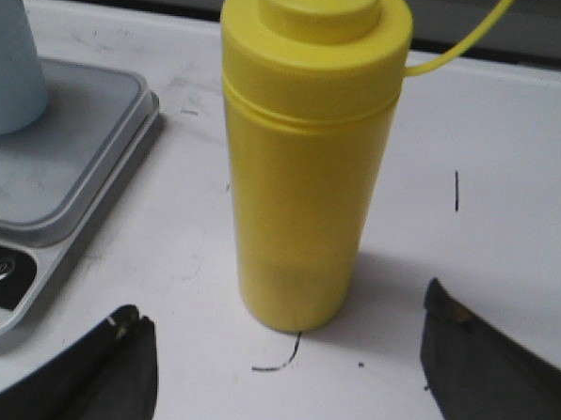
Is the scale @ (50, 174) at a smaller or larger distance from the camera than the bottle @ (313, 61)? Say closer or farther. -> farther
in this photo, which way does the scale @ (50, 174) have to slide to end up at the bottle @ (313, 61): right or left? -> right
Which vertical image direction gets the gripper lined up with the bottle @ (313, 61)? -> up
Vertical direction only, in the image: which way is the scale @ (50, 174) from the bottle @ (313, 61), up or down? -> down
